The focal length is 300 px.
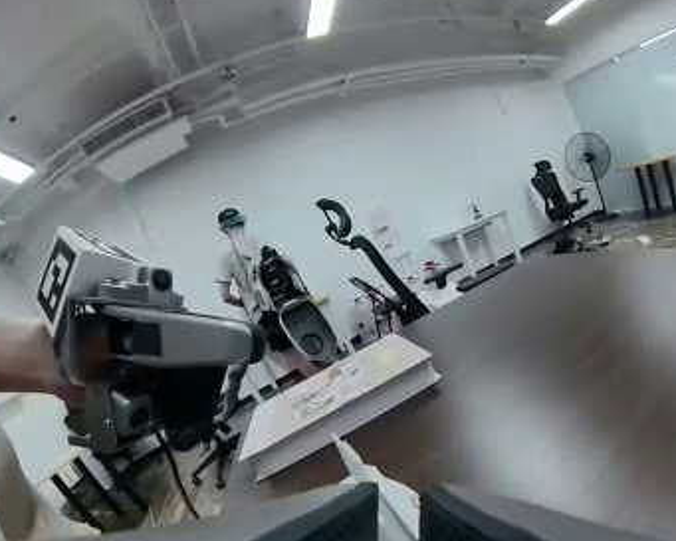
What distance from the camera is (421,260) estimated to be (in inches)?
143.31

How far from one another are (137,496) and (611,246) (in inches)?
204.59

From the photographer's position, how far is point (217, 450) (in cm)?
201.6

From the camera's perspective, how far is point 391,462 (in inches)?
9.55

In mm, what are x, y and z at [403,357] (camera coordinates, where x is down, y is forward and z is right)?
(115, 379, 86)

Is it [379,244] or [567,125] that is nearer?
[379,244]

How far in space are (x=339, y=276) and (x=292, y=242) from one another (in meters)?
0.661

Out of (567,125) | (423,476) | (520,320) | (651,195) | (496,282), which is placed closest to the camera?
(423,476)

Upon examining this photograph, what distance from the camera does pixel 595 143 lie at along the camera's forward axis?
3.551m

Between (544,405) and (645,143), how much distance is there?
5289mm

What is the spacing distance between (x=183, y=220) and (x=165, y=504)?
285.7 centimetres

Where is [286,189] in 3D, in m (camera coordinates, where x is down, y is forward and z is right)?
(-0.937, 3.549, -0.597)

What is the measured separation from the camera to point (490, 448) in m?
0.195

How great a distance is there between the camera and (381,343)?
0.480 meters

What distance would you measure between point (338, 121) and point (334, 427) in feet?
12.802

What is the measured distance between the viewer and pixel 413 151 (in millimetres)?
3754

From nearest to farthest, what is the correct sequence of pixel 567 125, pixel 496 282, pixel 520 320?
pixel 520 320 → pixel 496 282 → pixel 567 125

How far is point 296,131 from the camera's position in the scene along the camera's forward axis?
361.4cm

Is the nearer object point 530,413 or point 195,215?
point 530,413

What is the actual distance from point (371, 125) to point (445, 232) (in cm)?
162.6

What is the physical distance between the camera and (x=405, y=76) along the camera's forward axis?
349.2cm

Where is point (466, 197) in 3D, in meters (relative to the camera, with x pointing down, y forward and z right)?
(-1.032, 3.807, 1.668)

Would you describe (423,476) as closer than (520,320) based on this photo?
Yes
